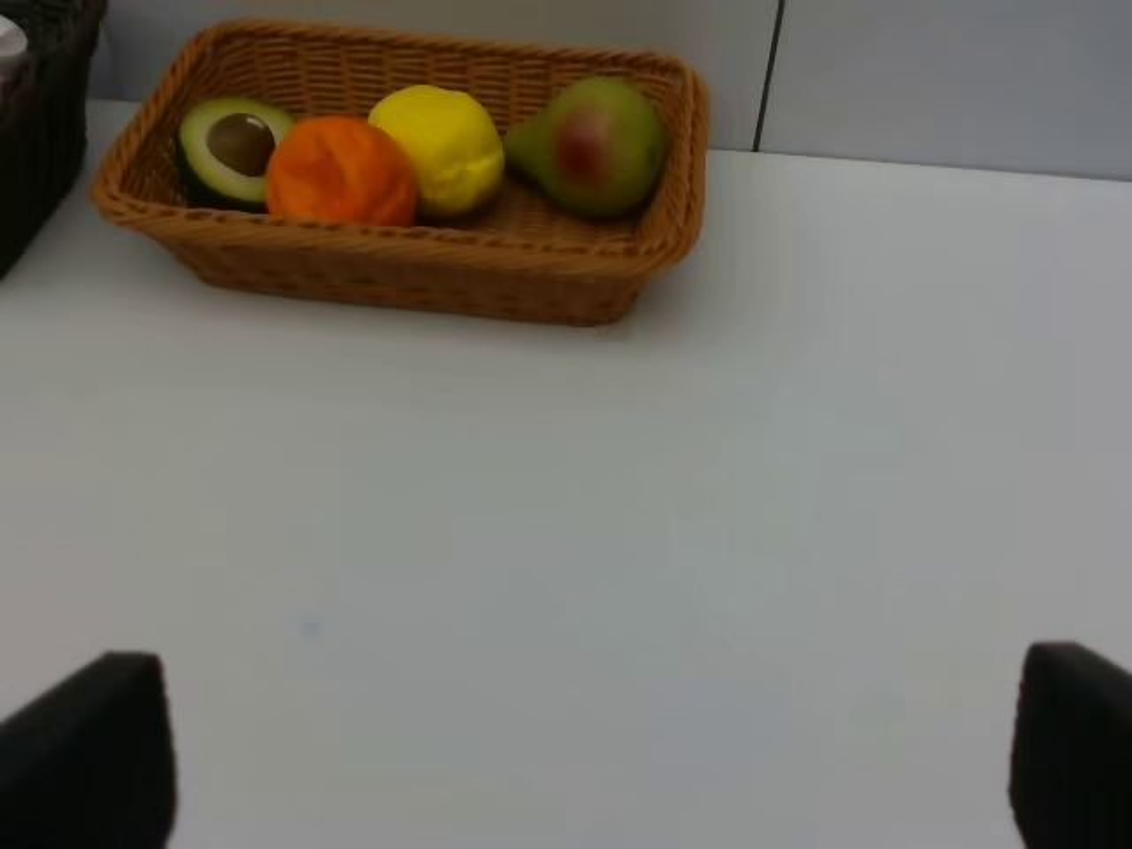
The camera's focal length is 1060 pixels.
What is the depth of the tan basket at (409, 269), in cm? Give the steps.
True size ~ 28.7 cm
Edge pixels: (112, 147), (704, 196)
Size in the image = sqrt((704 - 112)**2 + (196 - 147)**2) = 594 px
Distance from the camera = focal length * true size / size in the image = 1060 * 28.7 / 594 = 51.2 cm
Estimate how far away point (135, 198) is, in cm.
51.6
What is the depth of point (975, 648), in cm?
40.5
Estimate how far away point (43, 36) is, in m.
0.547
